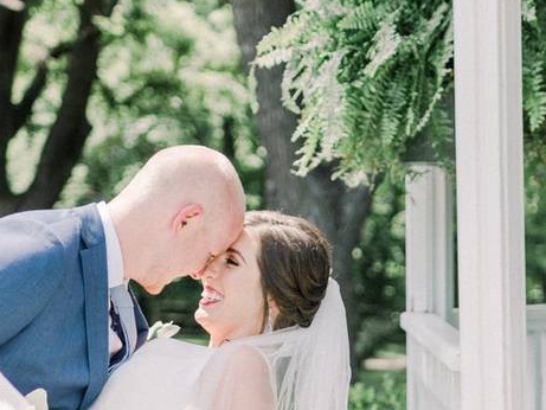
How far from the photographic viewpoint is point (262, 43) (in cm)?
479

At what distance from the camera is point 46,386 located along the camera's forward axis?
117 inches

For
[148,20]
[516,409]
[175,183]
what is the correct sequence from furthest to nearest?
1. [148,20]
2. [516,409]
3. [175,183]

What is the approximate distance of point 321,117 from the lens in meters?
4.50

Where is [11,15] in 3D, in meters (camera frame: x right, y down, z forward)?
(-2.08, -1.50, 10.92)

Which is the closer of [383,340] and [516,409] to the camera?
[516,409]

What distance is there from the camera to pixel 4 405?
253 cm

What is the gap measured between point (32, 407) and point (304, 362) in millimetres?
889

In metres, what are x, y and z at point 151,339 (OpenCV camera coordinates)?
(-0.31, 0.34, 3.48)

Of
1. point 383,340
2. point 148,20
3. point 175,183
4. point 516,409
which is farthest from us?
point 383,340

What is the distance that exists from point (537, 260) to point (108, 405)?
13.7 m

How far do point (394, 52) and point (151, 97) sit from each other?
30.6 feet

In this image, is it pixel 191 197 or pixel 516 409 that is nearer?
pixel 191 197

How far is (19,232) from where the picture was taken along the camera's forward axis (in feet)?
9.36

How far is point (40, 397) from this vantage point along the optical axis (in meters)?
2.77

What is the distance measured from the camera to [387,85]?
4.38 m

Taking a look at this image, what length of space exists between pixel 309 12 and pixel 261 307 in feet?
5.17

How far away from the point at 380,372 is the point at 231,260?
495 inches

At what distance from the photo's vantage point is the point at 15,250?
2785 mm

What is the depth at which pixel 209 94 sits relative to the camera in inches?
536

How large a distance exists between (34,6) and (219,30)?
132 inches

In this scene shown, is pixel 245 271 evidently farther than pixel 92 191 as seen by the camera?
No

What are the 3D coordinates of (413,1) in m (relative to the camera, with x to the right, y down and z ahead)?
(0.45, -0.65, 4.38)
